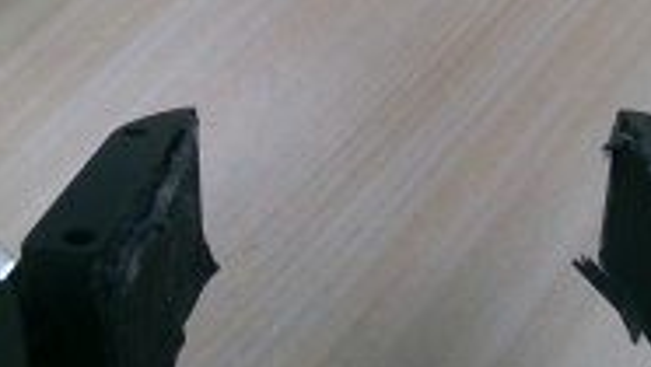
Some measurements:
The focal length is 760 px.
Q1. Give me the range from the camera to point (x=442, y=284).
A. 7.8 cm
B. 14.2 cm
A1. B

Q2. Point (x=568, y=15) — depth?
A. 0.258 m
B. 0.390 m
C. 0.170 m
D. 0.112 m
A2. C

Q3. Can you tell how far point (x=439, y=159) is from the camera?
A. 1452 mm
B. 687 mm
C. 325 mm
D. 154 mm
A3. D

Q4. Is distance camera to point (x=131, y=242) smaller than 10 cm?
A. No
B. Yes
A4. B

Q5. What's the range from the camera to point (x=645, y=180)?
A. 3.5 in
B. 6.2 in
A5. A

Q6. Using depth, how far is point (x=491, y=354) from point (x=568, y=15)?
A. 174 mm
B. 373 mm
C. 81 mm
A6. C

